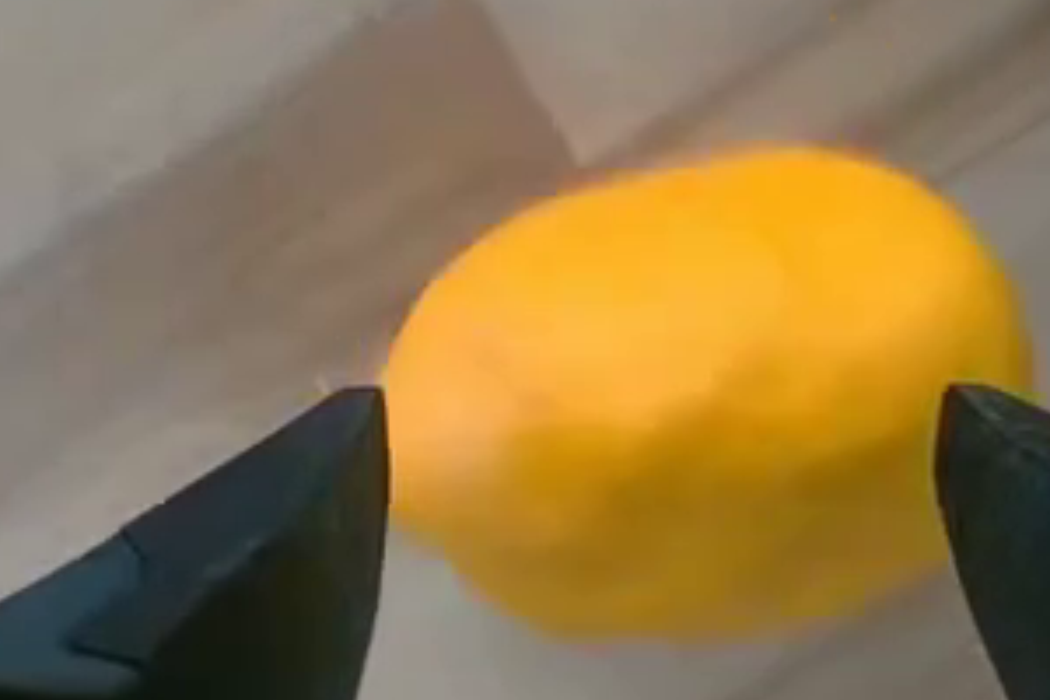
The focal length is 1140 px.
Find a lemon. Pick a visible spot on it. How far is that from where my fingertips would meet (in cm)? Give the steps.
Where the fingertips would meet: pixel (686, 437), depth ≈ 10.9 cm
Lemon: pixel (705, 386), depth ≈ 13.1 cm
Forward = object depth − fingertip depth = 13.1 − 10.9 = 2.2 cm
Right of the fingertips ≈ 0.4 cm
Down from the fingertips ≈ -0.2 cm
Total distance = √(forward² + right² + down²) = √(2.2² + 0.4² + (-0.2)²) = 2.2 cm
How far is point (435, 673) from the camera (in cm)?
17.5
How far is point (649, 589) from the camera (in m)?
0.141
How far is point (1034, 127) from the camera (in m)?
0.165
